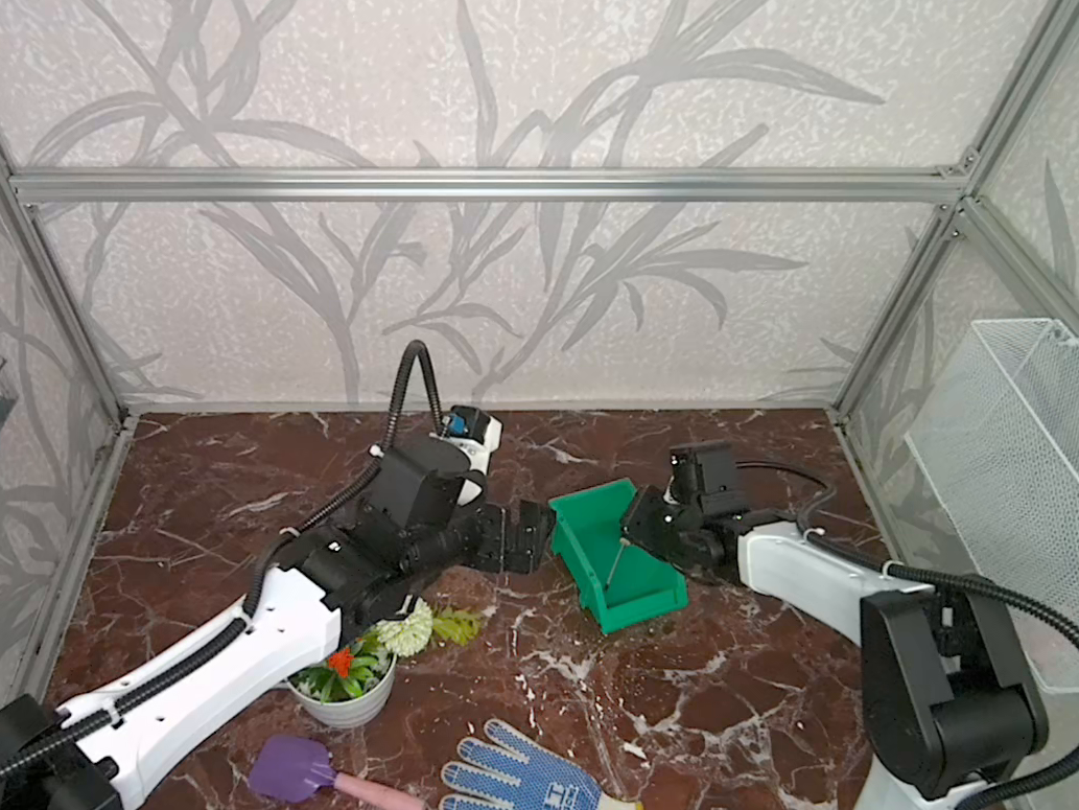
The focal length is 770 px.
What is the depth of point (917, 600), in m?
0.545
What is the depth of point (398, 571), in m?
0.593
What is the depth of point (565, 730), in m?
0.904
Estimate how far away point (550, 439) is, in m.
1.204
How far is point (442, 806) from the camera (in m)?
0.843
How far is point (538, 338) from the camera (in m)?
1.183
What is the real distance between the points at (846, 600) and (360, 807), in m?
0.553
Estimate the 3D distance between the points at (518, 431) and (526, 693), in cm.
43.9
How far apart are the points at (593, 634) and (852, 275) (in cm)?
63.9
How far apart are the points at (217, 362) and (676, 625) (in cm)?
78.8
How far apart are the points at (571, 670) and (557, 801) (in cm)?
16.2
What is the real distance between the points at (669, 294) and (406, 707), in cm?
69.2
